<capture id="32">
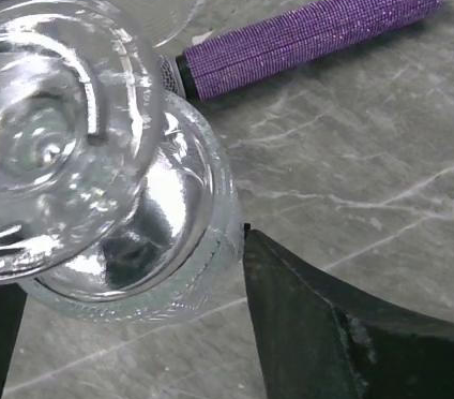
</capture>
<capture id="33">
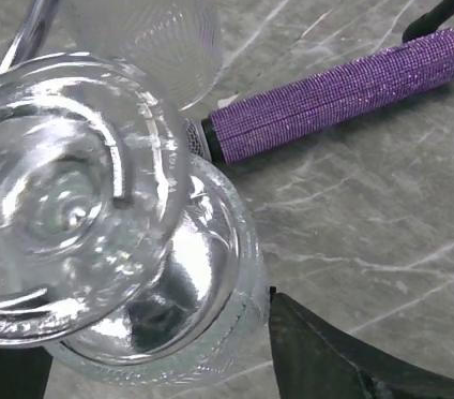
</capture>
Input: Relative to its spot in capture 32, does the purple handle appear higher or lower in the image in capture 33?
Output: Lower
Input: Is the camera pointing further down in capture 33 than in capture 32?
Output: No
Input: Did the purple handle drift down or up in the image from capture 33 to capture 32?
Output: Up
